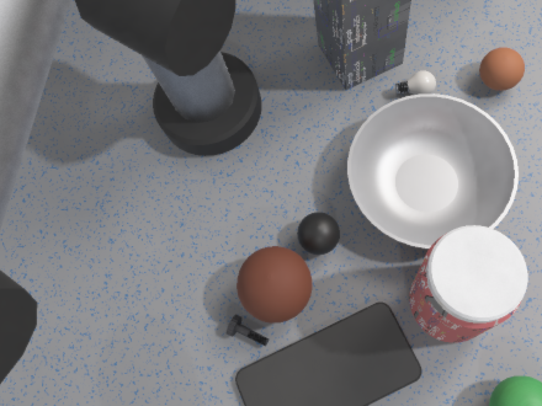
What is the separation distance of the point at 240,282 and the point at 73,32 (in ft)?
1.25

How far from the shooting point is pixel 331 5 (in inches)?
19.53

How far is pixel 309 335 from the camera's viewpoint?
0.52 metres

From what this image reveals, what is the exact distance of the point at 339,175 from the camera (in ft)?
1.88

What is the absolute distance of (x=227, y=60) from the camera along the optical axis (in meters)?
0.59

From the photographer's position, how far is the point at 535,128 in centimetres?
55.8

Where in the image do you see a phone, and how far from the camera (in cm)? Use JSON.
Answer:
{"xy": [327, 377], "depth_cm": 50.6}

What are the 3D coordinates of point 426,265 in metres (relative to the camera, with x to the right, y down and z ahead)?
(0.114, 0.045, 0.416)

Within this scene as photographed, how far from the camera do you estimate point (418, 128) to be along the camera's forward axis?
56.1cm

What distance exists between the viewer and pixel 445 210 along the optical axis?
541 mm

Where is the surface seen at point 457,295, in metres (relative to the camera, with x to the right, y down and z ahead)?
(0.127, 0.063, 0.390)

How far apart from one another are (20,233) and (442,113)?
441 millimetres

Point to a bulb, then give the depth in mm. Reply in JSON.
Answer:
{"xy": [418, 84], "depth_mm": 566}

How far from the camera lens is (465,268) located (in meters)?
0.40
